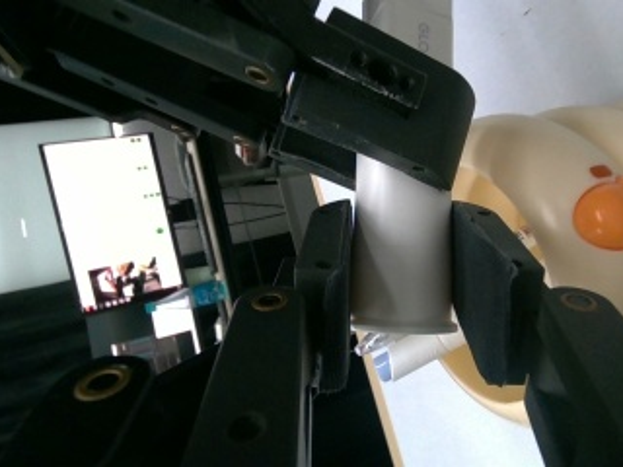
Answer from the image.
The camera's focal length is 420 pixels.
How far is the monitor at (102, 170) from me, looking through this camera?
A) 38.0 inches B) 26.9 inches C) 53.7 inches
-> C) 53.7 inches
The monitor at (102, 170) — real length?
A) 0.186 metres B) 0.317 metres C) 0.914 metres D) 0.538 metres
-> D) 0.538 metres
